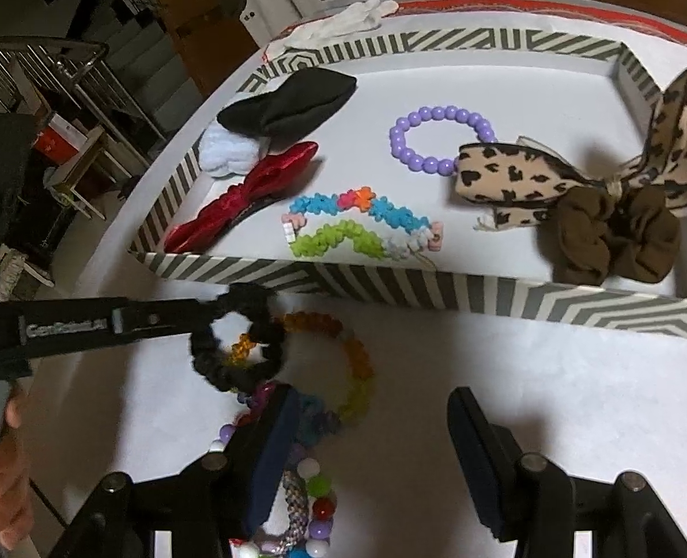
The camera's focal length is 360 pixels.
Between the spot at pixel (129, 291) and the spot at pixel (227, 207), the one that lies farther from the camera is the spot at pixel (129, 291).
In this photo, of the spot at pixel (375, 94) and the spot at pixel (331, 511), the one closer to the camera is the spot at pixel (331, 511).
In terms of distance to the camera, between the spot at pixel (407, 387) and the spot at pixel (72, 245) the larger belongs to the spot at pixel (72, 245).
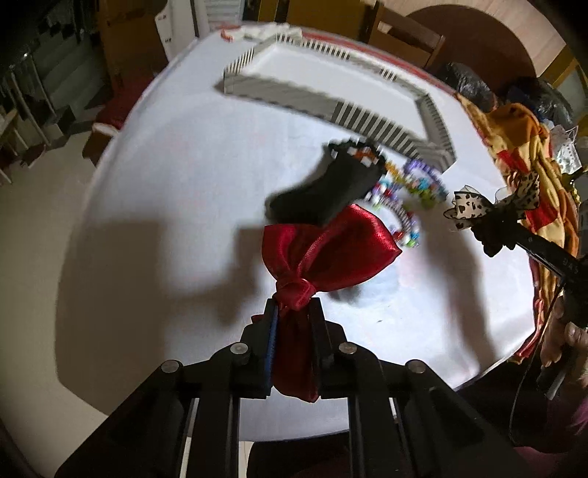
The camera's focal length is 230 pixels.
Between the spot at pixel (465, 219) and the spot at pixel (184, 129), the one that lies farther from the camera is the spot at pixel (184, 129).
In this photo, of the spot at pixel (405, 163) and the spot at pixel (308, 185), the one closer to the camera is the spot at pixel (308, 185).
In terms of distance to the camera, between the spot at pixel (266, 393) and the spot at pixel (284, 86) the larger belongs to the spot at pixel (284, 86).
